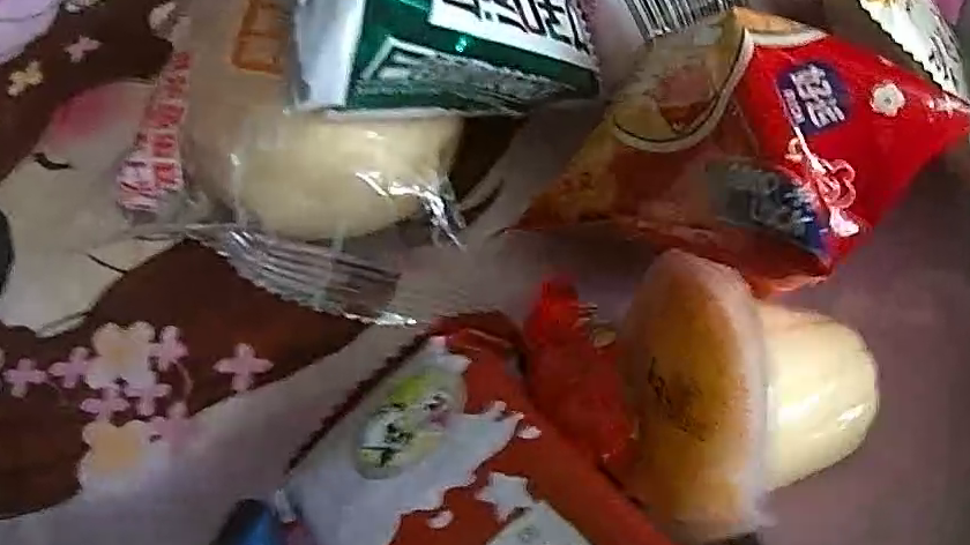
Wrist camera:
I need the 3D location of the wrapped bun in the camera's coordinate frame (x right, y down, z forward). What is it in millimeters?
[-30, -27, 118]
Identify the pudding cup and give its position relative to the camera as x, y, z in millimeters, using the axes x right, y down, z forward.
[36, 10, 92]
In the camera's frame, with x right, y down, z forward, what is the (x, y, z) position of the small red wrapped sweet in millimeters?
[14, 7, 105]
